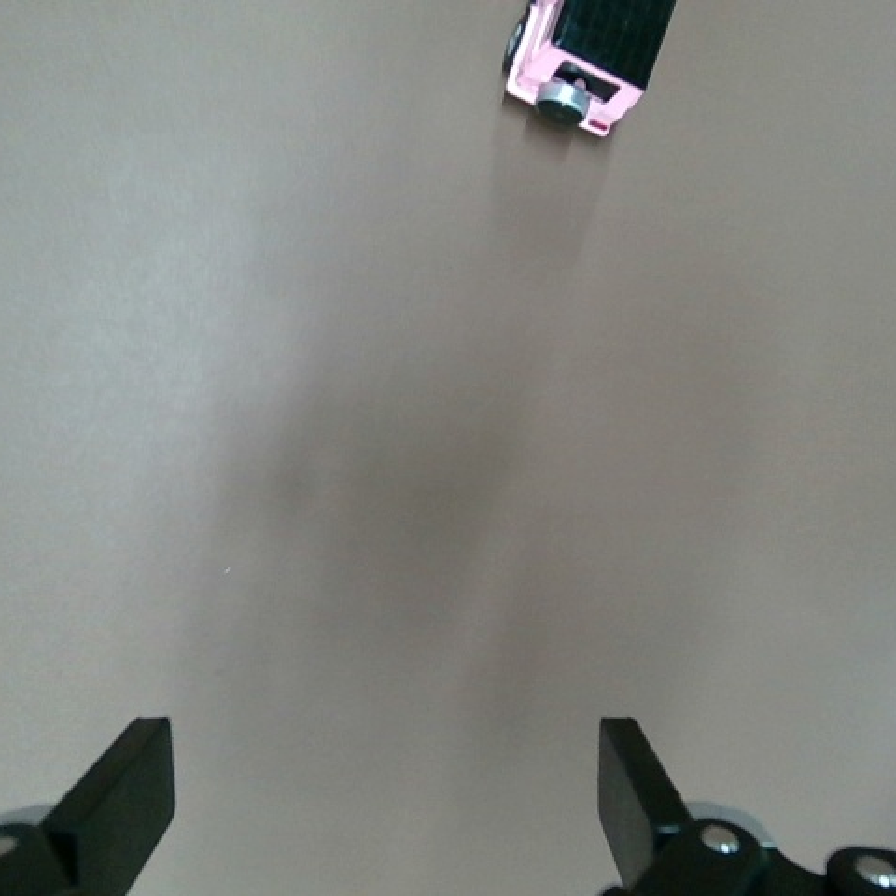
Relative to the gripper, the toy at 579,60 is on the right.
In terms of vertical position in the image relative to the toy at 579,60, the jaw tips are further down.
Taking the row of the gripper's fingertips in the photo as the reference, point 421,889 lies below it.
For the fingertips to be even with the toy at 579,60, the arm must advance 0.13 m.
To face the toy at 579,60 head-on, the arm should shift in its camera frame up.
